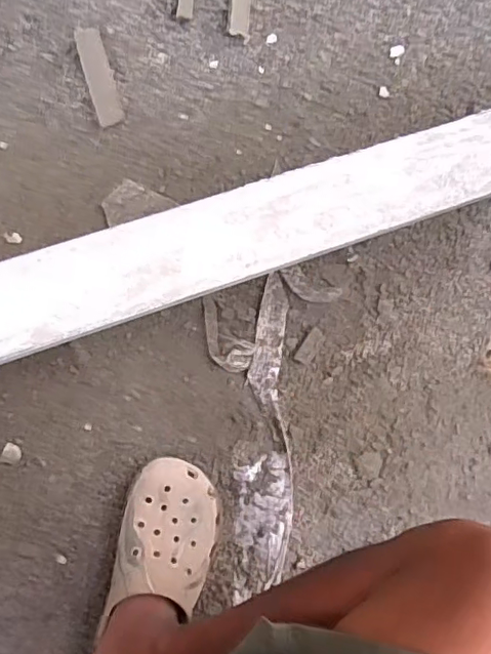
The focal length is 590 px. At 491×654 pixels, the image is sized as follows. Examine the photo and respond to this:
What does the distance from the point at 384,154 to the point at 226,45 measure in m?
0.303

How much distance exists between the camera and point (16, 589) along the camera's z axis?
672 mm

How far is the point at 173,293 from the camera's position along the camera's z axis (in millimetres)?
504

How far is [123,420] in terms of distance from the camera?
69.9 cm

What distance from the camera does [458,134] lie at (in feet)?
1.894

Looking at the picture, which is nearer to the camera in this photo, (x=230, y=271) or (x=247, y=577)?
(x=230, y=271)

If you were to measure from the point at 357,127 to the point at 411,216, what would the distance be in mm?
264

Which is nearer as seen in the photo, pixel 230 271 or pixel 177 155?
pixel 230 271

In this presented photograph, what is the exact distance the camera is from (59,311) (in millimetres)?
486

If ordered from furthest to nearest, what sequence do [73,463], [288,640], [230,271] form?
[73,463], [230,271], [288,640]

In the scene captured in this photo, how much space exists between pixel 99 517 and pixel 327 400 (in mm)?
313

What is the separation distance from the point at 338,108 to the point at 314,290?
23.7 cm

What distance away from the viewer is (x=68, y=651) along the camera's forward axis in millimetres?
674

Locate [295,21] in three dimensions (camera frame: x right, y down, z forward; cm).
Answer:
(6.3, -38.6, 76.3)

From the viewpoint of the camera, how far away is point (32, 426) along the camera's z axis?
671mm

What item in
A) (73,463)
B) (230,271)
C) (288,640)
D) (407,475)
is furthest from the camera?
(407,475)

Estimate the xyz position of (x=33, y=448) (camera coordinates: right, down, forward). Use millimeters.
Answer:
(-246, 141, 672)

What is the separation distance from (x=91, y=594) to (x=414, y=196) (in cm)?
57.0

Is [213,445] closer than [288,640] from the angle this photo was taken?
No

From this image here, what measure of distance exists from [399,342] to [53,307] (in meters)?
0.461

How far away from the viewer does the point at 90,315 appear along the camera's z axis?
49.1 cm

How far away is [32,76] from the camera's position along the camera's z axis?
0.693 meters

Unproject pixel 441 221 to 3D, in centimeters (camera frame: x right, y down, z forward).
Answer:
(26.1, -13.9, 79.5)
